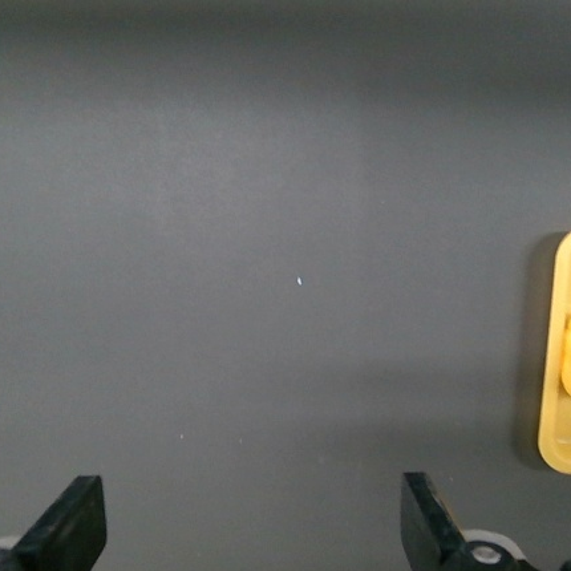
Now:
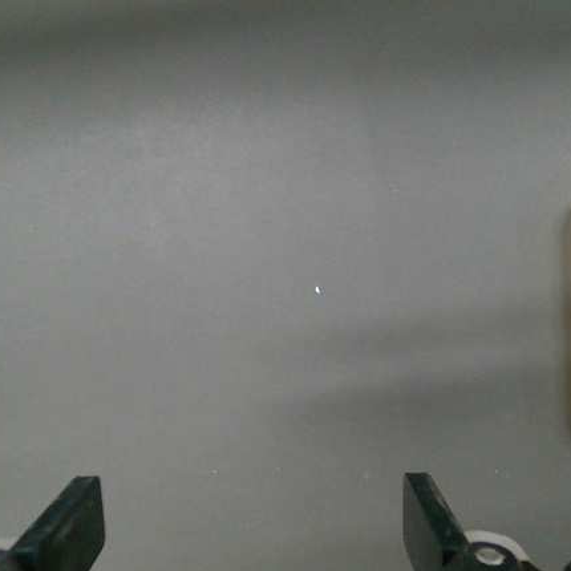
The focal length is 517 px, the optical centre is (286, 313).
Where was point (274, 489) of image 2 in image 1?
[234, 460]
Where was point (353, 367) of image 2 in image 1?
[323, 357]
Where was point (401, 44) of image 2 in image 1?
[405, 71]
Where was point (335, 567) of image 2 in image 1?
[280, 542]
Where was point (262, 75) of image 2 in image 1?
[277, 80]
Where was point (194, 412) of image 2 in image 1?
[171, 378]
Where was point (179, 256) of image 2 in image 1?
[178, 233]
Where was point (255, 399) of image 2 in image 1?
[229, 374]
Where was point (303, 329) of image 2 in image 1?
[281, 316]
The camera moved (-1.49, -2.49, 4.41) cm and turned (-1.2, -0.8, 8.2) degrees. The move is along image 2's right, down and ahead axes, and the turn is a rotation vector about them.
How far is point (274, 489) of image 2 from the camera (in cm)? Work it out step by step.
Same point in image 1: (234, 460)
Lens distortion: small
Without the rotation = (234, 460) rotated by (1.2, 0.8, -8.2) degrees = (262, 454)
Parallax in y = 454 - 489 = -35 px
Pixels from centre = 454 - 313 = 141 px
Depth = (focal length · move down - pixels from centre · move ahead) / parallax = (517 · (-2.49) - 141 · 4.41) / (-35) = (-1287.33 - 621.81) / (-35) = -1909.14 / (-35) = 54.5 cm
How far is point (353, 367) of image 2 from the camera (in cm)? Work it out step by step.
Same point in image 1: (323, 357)
Lens distortion: small
Without the rotation = (323, 357) rotated by (1.2, 0.8, -8.2) degrees = (335, 340)
Parallax in y = 340 - 367 = -27 px
Pixels from centre = 340 - 313 = 27 px
Depth = (focal length · move down - pixels from centre · move ahead) / parallax = (517 · (-2.49) - 27 · 4.41) / (-27) = (-1287.33 - 119.07) / (-27) = -1406.4 / (-27) = 52.1 cm
